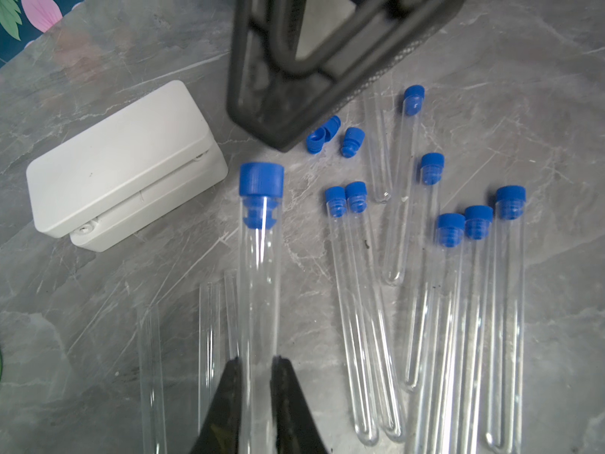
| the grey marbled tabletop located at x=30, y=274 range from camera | 23.1 centimeters |
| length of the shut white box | 14.0 centimeters |
